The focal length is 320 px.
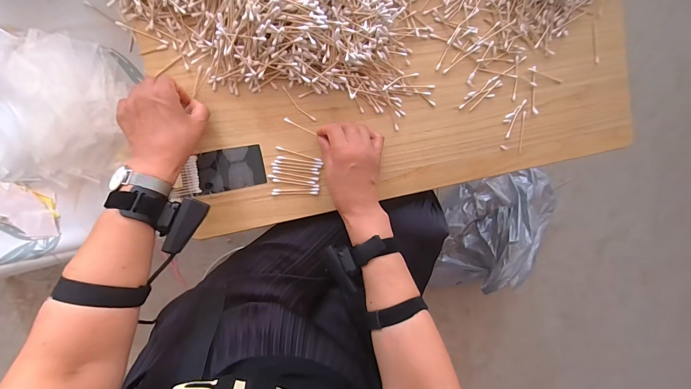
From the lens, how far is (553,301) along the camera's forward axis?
4.639 ft

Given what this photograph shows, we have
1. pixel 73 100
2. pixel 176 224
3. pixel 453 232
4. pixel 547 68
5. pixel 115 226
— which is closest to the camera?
pixel 115 226

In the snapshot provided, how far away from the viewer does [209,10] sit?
42.9 centimetres

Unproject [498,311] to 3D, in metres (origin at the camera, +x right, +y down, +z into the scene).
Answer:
(0.623, 0.479, 1.289)

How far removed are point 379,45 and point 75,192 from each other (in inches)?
21.13

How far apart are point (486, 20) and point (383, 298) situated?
46.8 centimetres

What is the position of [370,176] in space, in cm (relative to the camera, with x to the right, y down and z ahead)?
(3.3, -2.5, 42.5)

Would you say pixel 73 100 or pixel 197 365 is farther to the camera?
pixel 73 100

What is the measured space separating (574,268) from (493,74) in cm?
124.3

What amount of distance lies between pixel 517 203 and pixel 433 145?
0.574 m

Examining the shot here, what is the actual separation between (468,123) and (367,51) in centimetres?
20.6

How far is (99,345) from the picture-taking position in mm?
310

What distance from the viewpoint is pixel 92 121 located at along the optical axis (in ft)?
1.564

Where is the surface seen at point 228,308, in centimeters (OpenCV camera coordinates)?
(-16.6, 16.2, 44.8)

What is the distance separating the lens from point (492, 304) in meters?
1.290

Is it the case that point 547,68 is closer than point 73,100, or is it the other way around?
point 73,100

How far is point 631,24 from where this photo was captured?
1.380 m

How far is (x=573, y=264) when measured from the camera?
1.373m

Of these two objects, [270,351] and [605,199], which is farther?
[605,199]

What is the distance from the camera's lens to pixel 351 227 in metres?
0.414

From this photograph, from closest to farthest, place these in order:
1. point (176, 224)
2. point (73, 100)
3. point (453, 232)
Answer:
point (176, 224)
point (73, 100)
point (453, 232)

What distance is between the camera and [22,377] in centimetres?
26.8

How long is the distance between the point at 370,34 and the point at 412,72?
0.301 feet
